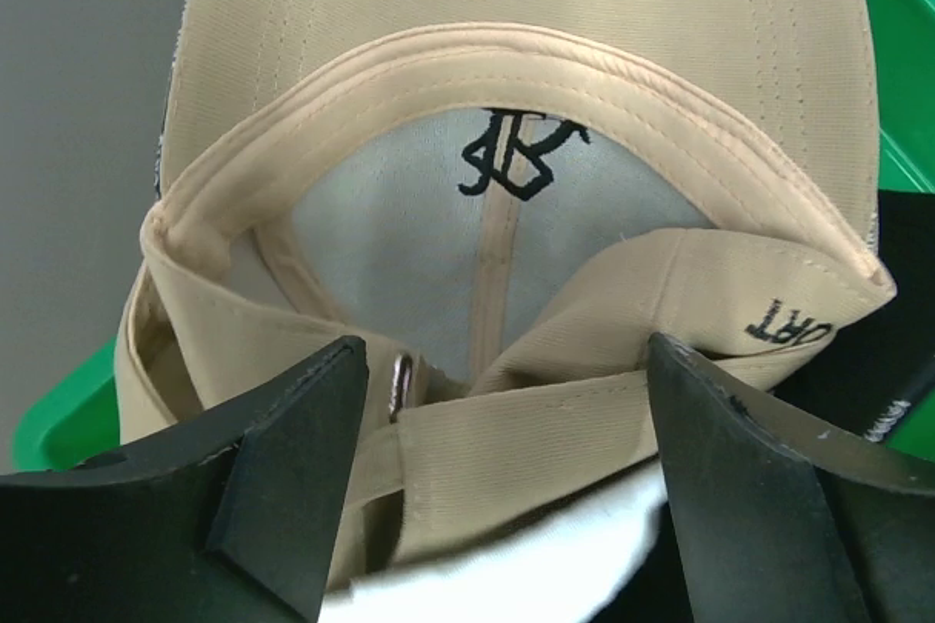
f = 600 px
I need to line up with the black cap seen at (923, 366). How far sideways, in cm? Digits only. Positive means right.
9.9
Quick one: fingertip distance to the green tray seen at (923, 74), in cm? Digits only.
22.0
Follow the gripper's pointing line: does it get within 2 centimetres of the tan cap seen at (508, 88)? Answer yes or no.
no
